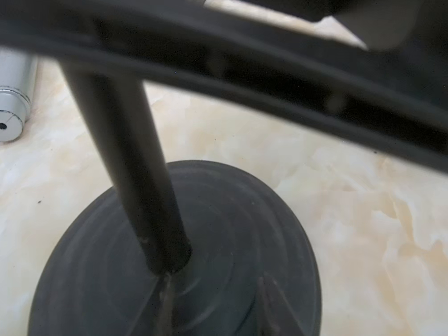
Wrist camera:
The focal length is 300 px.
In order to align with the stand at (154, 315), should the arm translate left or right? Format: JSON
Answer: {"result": "left"}
